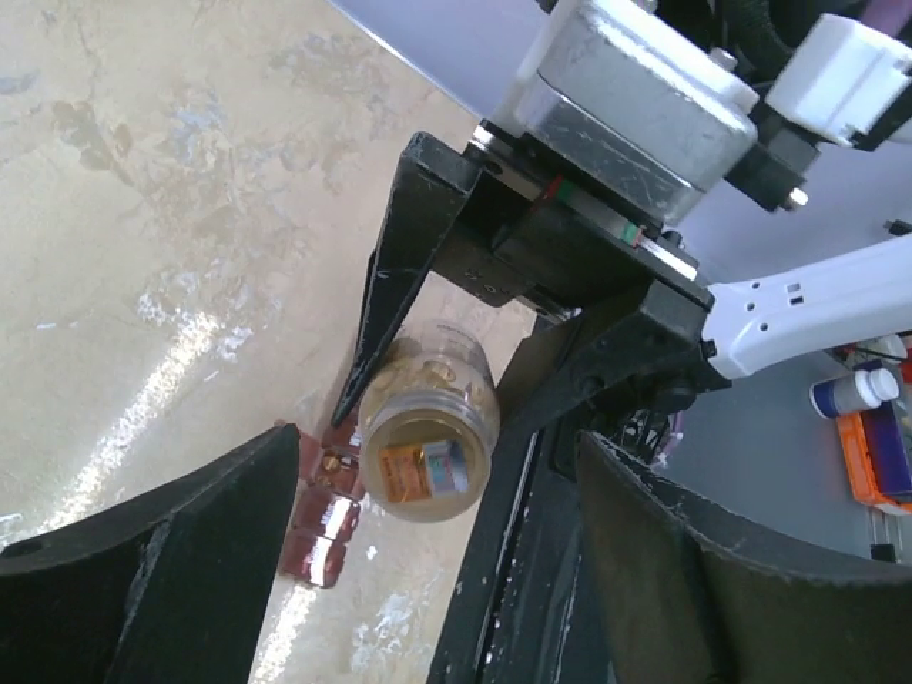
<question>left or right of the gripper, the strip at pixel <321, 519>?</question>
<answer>Pretty sure it's left.</answer>
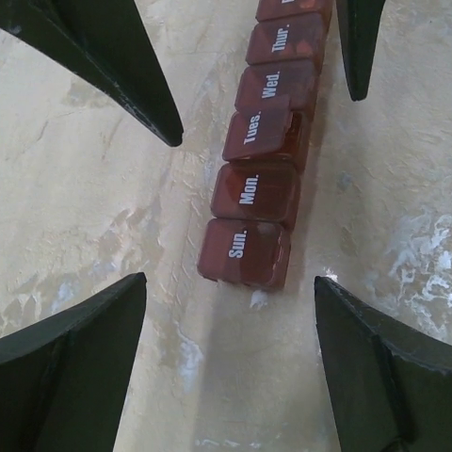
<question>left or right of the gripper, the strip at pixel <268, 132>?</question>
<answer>Pretty sure it's right.</answer>
